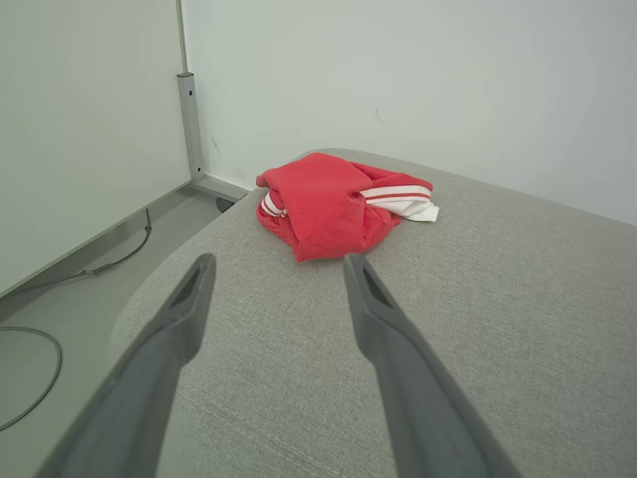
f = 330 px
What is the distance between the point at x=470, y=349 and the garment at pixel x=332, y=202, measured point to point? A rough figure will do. 158 mm.
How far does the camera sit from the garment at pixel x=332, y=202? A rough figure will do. 287 mm.
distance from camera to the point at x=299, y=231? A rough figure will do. 283 mm.
